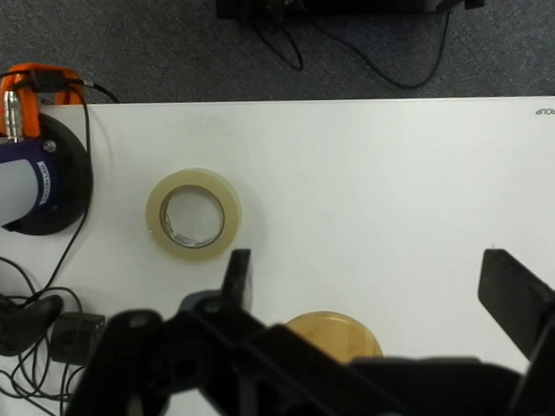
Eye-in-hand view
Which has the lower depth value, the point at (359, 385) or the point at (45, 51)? the point at (359, 385)
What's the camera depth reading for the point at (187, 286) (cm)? 57.3 centimetres
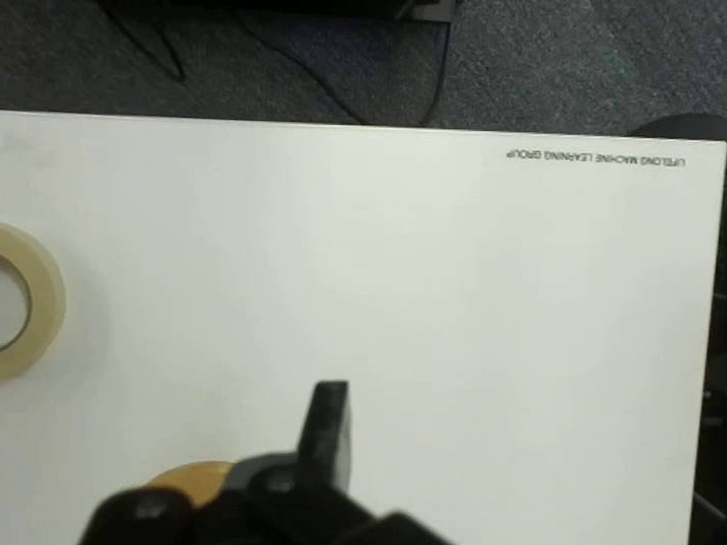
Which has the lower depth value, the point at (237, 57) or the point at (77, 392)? the point at (77, 392)
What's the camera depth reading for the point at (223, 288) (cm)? 59.1 centimetres
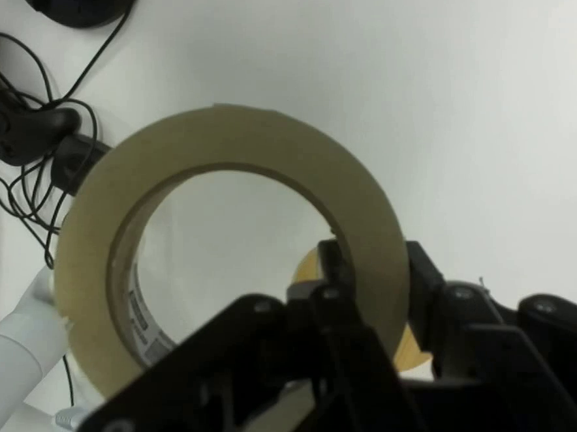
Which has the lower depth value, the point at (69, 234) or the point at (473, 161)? the point at (69, 234)
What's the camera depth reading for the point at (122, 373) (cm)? 16.5 centimetres
